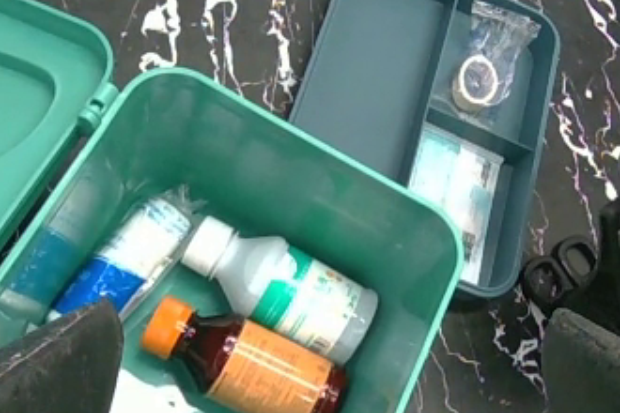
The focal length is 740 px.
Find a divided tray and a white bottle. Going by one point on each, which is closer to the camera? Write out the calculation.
Divided tray: pixel (395, 59), depth ≈ 48.8 cm
White bottle: pixel (290, 305), depth ≈ 36.7 cm
Compare the depths: 36.7 < 48.8
Answer: white bottle
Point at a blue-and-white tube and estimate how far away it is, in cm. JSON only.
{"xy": [106, 278], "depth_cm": 35.3}
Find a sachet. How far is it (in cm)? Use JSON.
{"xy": [451, 179], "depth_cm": 46.5}
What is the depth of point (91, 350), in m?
0.134
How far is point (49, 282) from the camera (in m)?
0.327
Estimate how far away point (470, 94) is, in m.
0.484
